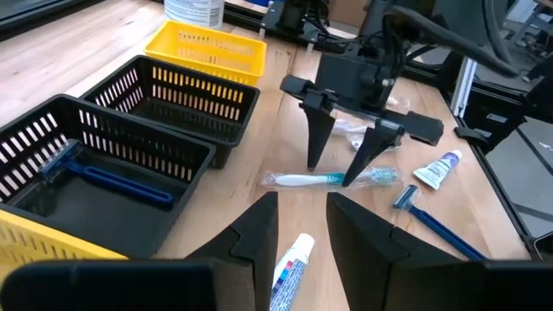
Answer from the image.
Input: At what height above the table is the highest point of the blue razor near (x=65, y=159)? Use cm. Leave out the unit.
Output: 1.8
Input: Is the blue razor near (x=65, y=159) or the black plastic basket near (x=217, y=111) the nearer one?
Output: blue razor
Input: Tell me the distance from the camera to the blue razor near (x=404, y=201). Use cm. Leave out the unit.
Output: 33.0
